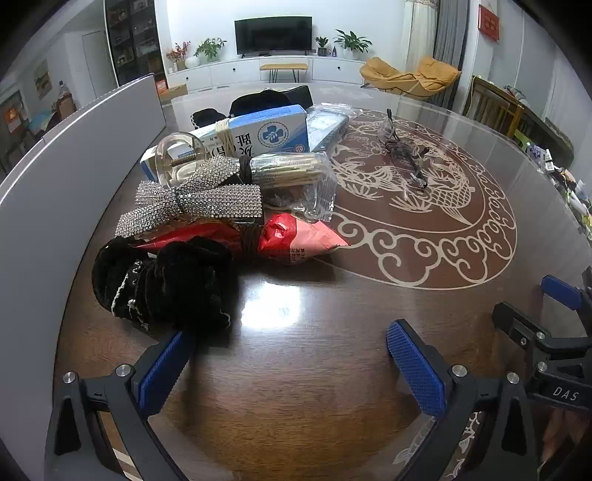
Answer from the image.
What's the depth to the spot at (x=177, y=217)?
Looks like 12.8 cm.
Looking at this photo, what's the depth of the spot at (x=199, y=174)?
Its depth is about 13.9 cm.
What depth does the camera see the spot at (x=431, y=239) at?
17.0 cm from the camera.
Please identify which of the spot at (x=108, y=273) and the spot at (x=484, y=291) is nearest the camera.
Going with the spot at (x=108, y=273).
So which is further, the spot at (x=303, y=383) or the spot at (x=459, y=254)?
the spot at (x=459, y=254)
